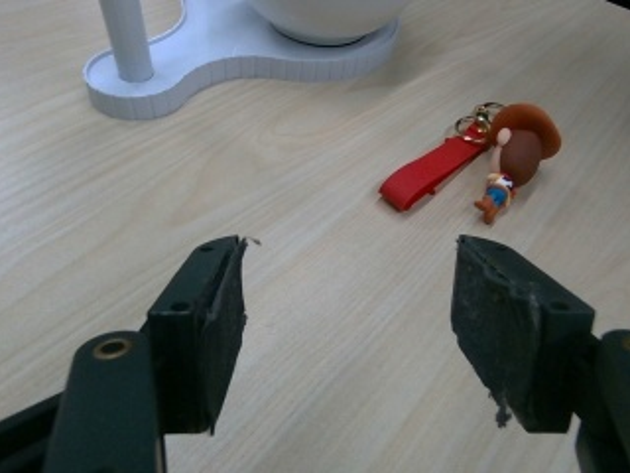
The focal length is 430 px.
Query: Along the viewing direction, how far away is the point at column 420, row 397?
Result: Roughly 166 millimeters from the viewpoint.
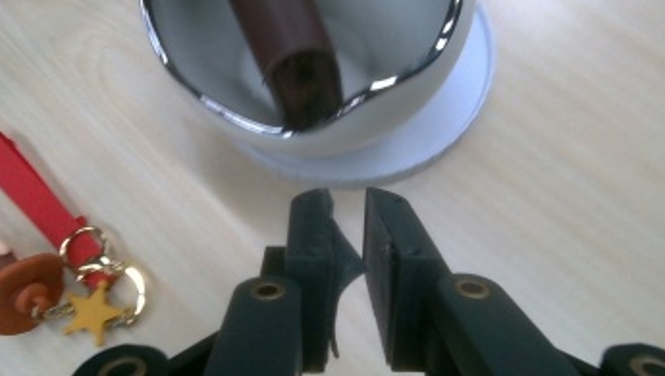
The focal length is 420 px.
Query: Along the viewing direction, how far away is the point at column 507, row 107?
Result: Roughly 249 millimeters from the viewpoint.
